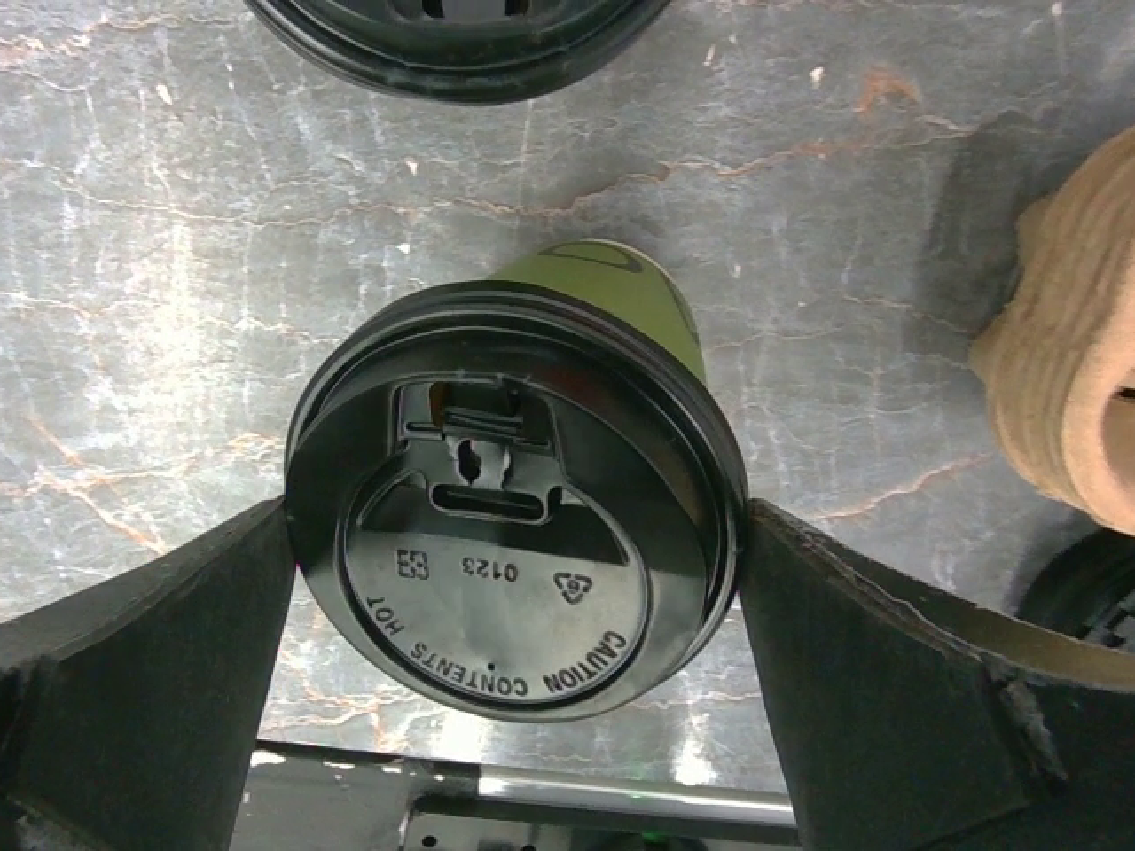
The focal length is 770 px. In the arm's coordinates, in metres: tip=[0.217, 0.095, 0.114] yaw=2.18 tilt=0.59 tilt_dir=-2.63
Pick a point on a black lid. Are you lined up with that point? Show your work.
Black lid: pixel (469, 52)
Going straight down, the gripper lands at: (511, 514)
Offset right in the image ~ -0.007 m
Offset up in the image ~ 0.081 m
Image right, in the arm's axes = (cos(yaw), sin(yaw)) = (cos(2.18), sin(2.18)) = (-0.572, 0.820)
Image up, in the arm's axes = (-sin(yaw), cos(yaw)) = (-0.820, -0.572)
Move = offset right * image right + offset up * image up = -0.007 * (-0.572, 0.820) + 0.081 * (-0.820, -0.572) = (-0.062, -0.052) m
New position = tip + move = (0.217, 0.095) + (-0.062, -0.052) = (0.155, 0.043) m
Length of the move = sqrt((-0.062)**2 + (-0.052)**2) = 0.081 m
Lined up (within 0.02 m)? 0.081 >= 0.02, so no
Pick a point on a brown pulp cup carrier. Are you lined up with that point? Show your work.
Brown pulp cup carrier: pixel (1127, 350)
Going straight down, the gripper lands at: (511, 514)
Offset right in the image ~ 0.148 m
Offset up in the image ~ 0.026 m
Image right, in the arm's axes = (cos(yaw), sin(yaw)) = (cos(2.18), sin(2.18)) = (-0.572, 0.820)
Image up, in the arm's axes = (-sin(yaw), cos(yaw)) = (-0.820, -0.572)
Move = offset right * image right + offset up * image up = 0.148 * (-0.572, 0.820) + 0.026 * (-0.820, -0.572) = (-0.106, 0.106) m
New position = tip + move = (0.217, 0.095) + (-0.106, 0.106) = (0.111, 0.201) m
Length of the move = sqrt((-0.106)**2 + 0.106**2) = 0.150 m
Lined up (within 0.02 m)? 0.150 >= 0.02, so no
